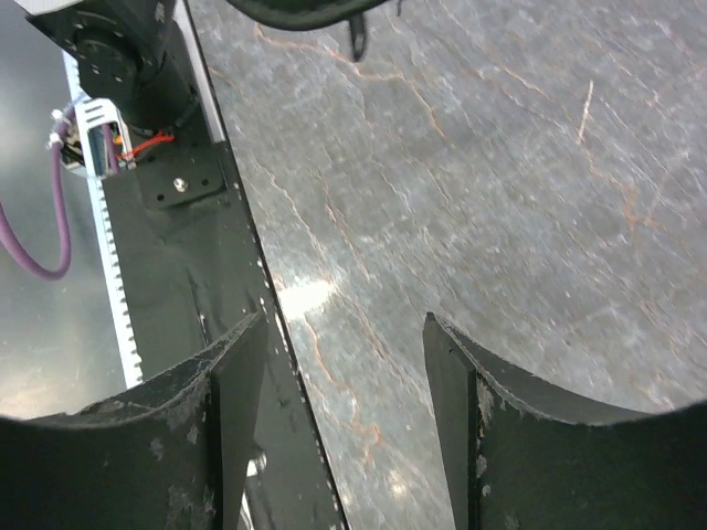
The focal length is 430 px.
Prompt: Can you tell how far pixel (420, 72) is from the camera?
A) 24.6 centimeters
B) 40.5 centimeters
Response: B

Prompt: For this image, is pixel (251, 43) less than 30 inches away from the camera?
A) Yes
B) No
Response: A

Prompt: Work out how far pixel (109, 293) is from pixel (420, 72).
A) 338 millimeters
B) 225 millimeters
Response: A

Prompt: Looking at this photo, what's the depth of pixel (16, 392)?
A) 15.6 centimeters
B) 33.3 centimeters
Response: B

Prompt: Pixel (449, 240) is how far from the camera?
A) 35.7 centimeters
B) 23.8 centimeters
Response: A

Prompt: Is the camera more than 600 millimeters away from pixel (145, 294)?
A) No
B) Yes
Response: A

